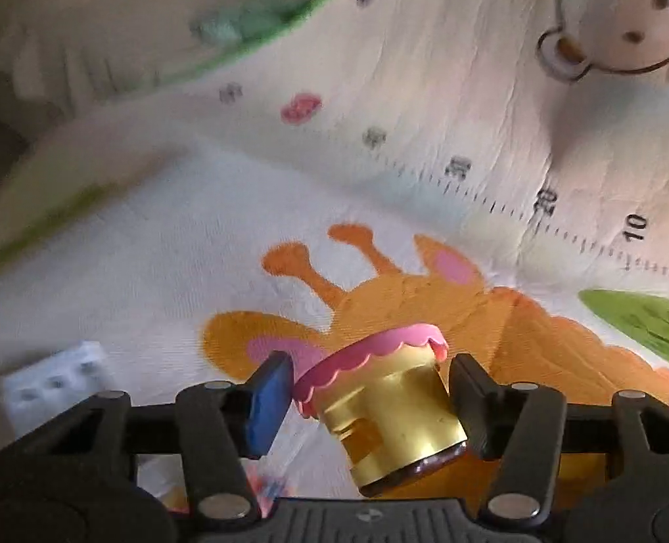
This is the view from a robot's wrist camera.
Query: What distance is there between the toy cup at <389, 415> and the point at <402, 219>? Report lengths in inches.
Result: 8.3 in.
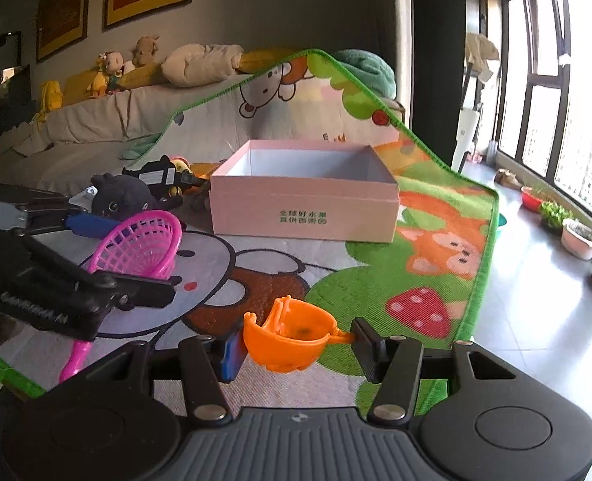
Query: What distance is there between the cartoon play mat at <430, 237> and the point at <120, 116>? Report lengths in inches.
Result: 68.2 in.
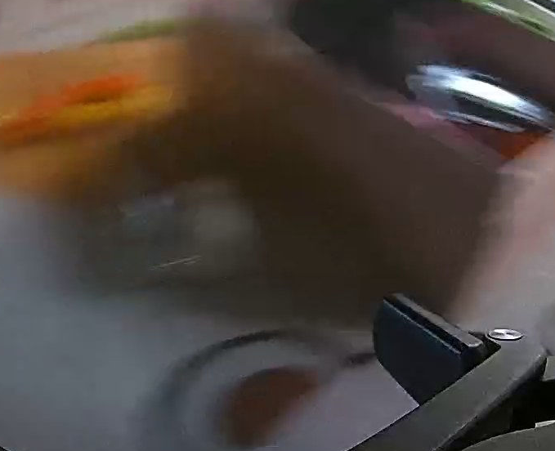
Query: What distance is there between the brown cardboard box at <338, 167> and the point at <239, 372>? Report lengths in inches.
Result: 4.0 in.
